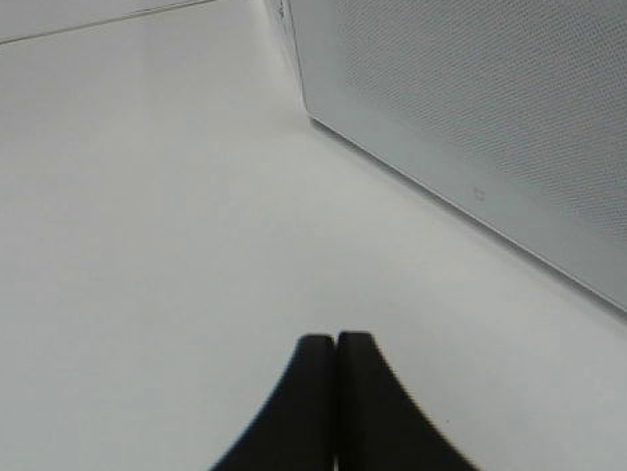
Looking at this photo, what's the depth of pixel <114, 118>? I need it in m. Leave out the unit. 0.604
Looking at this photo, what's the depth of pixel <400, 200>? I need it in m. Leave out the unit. 0.489
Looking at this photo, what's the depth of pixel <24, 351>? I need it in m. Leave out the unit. 0.447
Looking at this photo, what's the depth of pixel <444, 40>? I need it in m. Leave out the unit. 0.367
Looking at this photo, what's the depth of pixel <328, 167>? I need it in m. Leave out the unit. 0.522
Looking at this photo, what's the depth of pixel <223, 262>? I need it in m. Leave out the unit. 0.472
